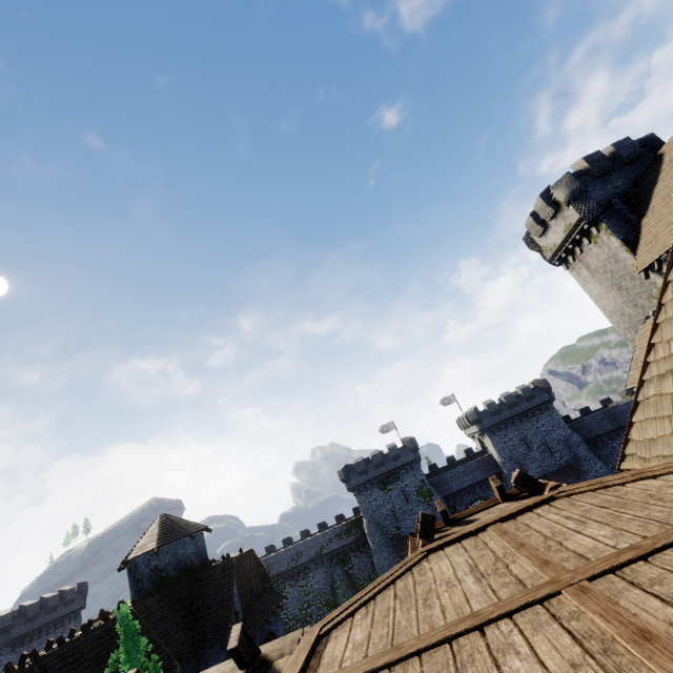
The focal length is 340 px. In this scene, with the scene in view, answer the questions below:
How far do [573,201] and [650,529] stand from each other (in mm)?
26880

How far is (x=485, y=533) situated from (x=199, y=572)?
27.5m

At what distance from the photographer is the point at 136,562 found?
2428 cm

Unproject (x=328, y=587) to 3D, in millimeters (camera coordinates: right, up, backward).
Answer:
(-1077, -34238, -45938)

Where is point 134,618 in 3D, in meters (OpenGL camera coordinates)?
(-11.90, -16.60, -19.78)

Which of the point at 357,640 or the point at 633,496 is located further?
the point at 633,496

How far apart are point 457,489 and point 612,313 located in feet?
103

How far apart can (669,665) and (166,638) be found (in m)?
26.9

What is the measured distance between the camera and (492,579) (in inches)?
150

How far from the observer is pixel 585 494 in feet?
17.2

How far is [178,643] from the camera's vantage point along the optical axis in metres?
20.1

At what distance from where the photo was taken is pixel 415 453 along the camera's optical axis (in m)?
46.2

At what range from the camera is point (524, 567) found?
12.4 feet

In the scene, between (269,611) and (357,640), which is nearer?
(357,640)

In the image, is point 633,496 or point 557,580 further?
point 633,496

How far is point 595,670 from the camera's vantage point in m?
2.07

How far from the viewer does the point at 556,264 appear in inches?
1115

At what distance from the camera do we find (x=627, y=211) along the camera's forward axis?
73.3 ft

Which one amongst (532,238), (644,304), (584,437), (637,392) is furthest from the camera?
(584,437)

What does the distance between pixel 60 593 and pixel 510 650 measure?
215ft

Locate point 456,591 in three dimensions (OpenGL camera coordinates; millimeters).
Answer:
(1404, -2974, -3924)

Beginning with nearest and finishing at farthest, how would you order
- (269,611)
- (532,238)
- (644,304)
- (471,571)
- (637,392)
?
(471,571) → (637,392) → (644,304) → (269,611) → (532,238)

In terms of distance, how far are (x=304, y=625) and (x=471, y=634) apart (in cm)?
5558
